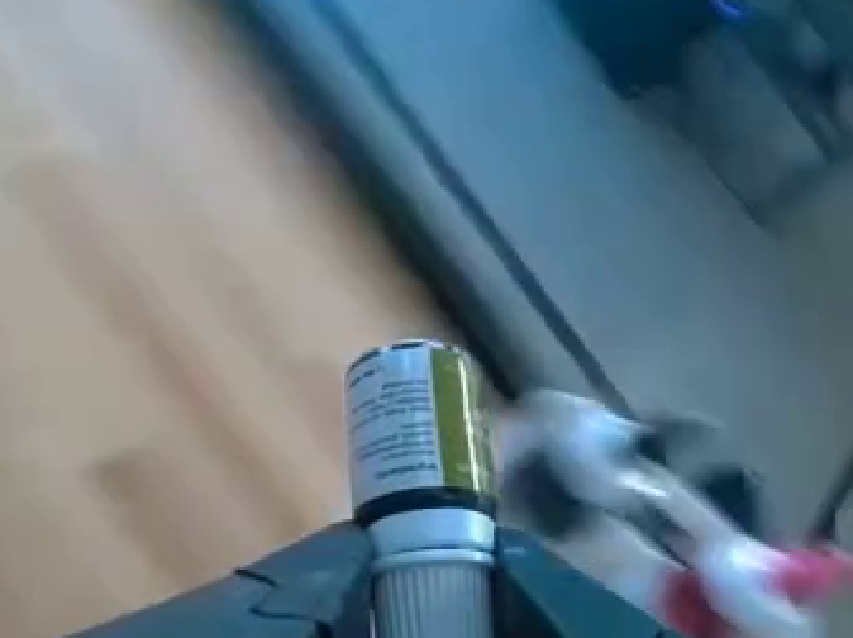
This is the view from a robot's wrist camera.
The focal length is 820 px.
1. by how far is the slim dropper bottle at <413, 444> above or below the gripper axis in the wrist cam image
Roughly 0.7 inches up.
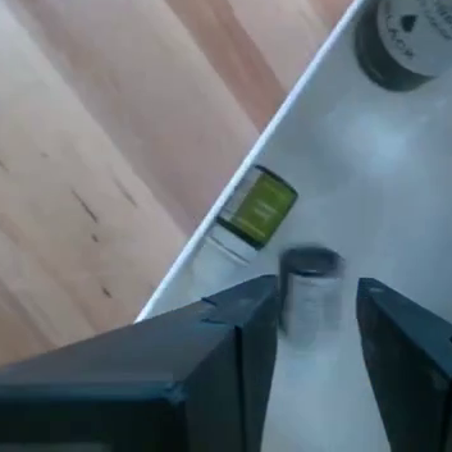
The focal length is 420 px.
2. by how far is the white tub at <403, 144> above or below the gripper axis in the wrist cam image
Roughly 1.1 inches up.
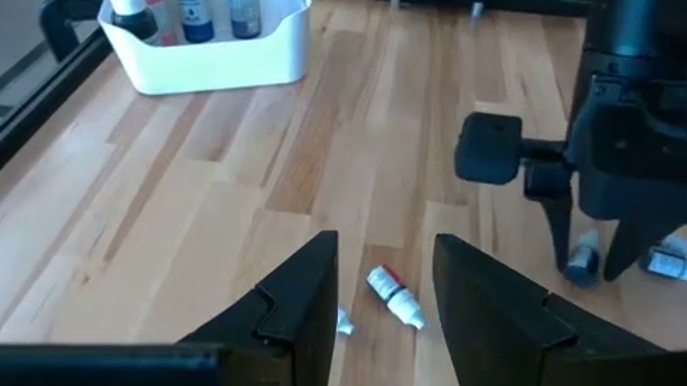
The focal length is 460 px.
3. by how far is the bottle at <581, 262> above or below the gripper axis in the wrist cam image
Roughly 4.3 inches down.
